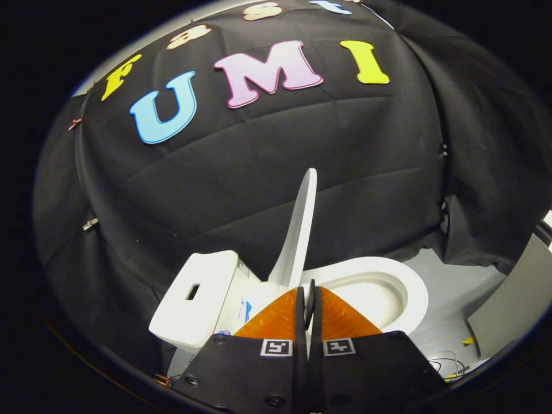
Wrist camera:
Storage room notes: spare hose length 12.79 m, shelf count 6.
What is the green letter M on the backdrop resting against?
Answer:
The M is pink-purple, not green; it's against black fabric.
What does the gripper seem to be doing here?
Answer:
It seems to be working at a toilet, perhaps moving its lid or seat.
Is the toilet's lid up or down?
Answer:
Up
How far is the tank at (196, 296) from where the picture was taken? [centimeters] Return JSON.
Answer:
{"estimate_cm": 42.0}
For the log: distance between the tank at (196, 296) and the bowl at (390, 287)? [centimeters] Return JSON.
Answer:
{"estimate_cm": 60.4}
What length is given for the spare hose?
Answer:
The spare hose is listed as 12.79 m long.
